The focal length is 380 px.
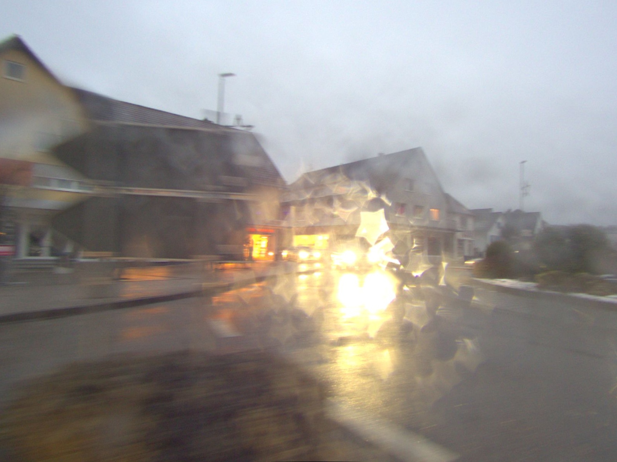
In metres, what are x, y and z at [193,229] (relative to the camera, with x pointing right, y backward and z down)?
(-0.82, -2.73, -0.01)

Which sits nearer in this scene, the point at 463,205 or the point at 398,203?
the point at 398,203

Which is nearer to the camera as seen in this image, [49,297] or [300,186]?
[49,297]

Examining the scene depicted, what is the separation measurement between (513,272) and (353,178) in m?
32.3

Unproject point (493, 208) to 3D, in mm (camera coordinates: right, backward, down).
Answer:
(29928, -60753, -3541)

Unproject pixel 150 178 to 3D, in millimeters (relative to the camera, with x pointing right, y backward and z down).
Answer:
(-1120, -2738, -357)

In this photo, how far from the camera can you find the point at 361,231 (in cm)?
3996

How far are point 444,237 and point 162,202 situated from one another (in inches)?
1952

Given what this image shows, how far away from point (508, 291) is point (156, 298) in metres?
9.20

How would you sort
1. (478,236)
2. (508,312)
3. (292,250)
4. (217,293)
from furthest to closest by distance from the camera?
(478,236) > (292,250) > (217,293) > (508,312)

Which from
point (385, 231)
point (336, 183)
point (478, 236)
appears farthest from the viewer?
point (478, 236)

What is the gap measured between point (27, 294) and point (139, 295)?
7.52 feet

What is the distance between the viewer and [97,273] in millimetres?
2642

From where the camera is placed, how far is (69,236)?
2663 millimetres

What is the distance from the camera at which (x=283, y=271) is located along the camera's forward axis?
18196 millimetres

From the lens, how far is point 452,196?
168ft

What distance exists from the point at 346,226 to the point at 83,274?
42.4m

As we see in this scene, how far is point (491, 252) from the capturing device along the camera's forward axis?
1438 cm

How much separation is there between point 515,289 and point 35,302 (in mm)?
11347

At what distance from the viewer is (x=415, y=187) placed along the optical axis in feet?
139

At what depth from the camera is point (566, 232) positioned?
1132cm

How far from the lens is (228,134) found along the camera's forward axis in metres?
2.79

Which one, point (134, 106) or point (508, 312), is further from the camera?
point (508, 312)
